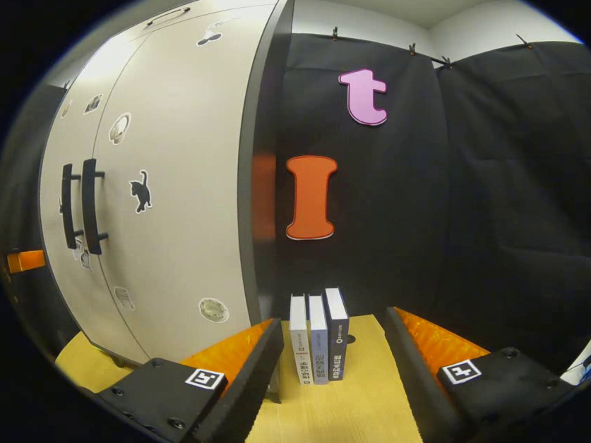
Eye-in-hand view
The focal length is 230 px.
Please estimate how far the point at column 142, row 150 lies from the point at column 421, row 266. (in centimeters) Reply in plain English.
The Euclidean distance from the point at column 142, row 150 to the point at column 421, row 266 measures 106.4 cm.
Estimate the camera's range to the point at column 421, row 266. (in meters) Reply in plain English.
The camera sees the point at column 421, row 266 at a depth of 0.883 m.
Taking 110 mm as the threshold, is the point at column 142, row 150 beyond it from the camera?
yes
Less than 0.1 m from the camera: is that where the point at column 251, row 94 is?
no
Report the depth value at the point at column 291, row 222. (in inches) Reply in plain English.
The point at column 291, row 222 sits 32.4 in from the camera.
